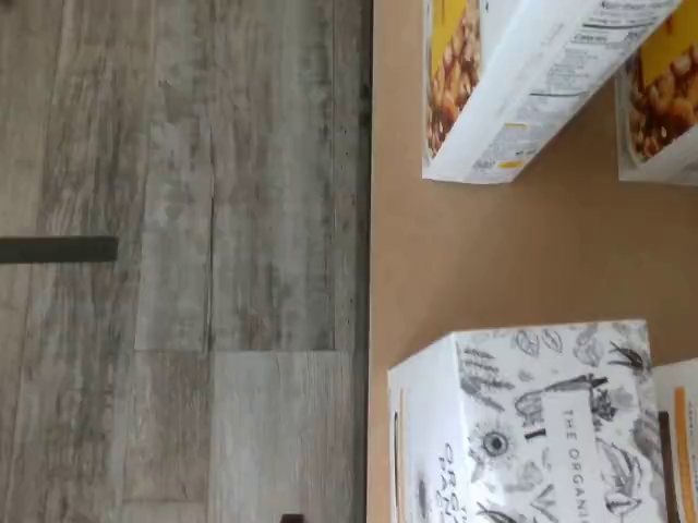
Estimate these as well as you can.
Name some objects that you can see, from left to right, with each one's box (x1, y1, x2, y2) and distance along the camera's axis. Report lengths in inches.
1. white patterned box: [388, 320, 666, 523]; 8.0 in
2. yellow and white food box: [422, 0, 679, 184]; 11.3 in
3. yellow and white food box: [616, 0, 698, 184]; 14.9 in

